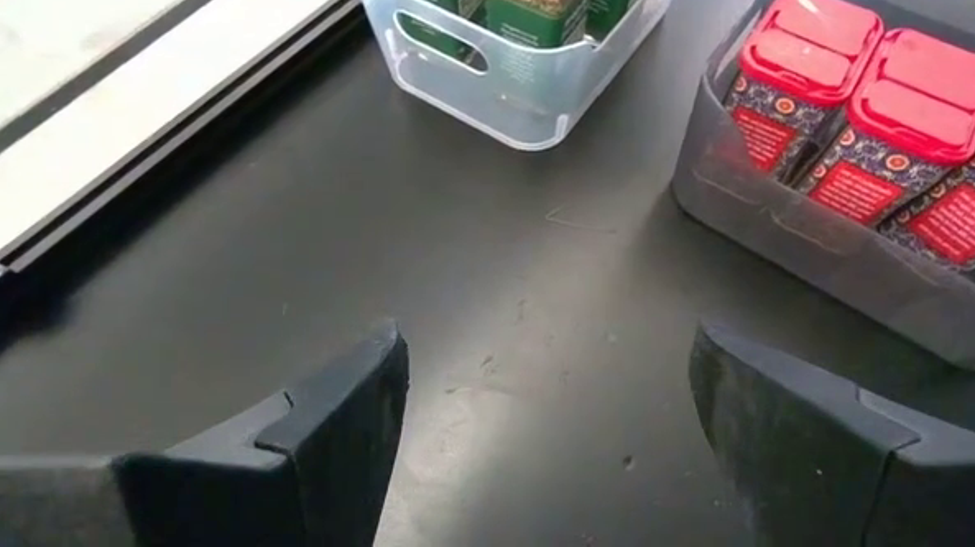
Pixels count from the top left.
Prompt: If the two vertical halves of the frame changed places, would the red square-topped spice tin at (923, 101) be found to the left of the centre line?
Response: Yes

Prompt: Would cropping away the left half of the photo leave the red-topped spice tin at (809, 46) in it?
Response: Yes

